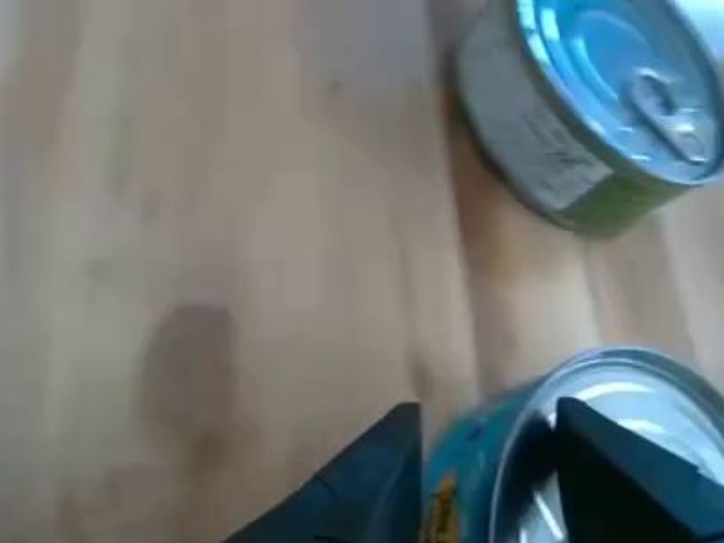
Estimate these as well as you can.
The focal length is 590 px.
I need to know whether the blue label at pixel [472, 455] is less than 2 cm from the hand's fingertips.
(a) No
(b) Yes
(b) Yes
